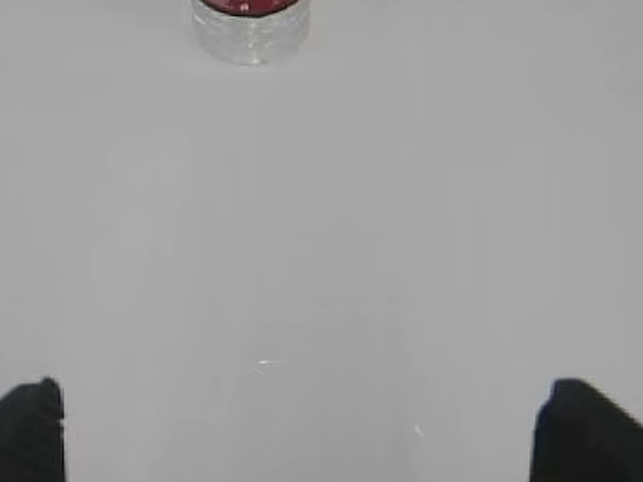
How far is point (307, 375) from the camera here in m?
0.364

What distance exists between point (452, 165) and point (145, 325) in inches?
6.57

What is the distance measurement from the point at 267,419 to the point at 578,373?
12.8 cm

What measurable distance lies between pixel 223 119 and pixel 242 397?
0.502ft

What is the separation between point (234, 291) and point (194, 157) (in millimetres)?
80

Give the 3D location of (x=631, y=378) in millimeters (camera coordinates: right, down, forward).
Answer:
(126, 56, 372)

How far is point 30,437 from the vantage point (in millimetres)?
103

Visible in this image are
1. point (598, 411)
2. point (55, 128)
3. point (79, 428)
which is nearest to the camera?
point (598, 411)

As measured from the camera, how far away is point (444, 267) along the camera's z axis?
1.311 ft

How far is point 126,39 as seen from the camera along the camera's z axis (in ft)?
1.564

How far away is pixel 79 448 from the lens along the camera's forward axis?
13.37 inches

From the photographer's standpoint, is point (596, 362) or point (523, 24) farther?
point (523, 24)

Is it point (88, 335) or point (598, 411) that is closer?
point (598, 411)

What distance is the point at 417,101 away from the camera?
46.0cm

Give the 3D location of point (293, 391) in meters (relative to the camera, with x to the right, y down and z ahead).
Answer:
(-0.011, 0.060, 0.359)

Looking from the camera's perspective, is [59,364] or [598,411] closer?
[598,411]

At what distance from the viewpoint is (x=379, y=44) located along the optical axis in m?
0.484

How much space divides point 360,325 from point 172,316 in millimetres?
79

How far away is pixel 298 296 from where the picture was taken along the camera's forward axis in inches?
15.20

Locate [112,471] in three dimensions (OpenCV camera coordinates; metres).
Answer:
(-0.078, 0.086, 0.336)

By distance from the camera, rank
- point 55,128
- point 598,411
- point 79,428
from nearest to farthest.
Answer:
point 598,411
point 79,428
point 55,128

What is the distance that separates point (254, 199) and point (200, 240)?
0.110 ft

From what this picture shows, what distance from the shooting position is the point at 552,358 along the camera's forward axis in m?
0.375
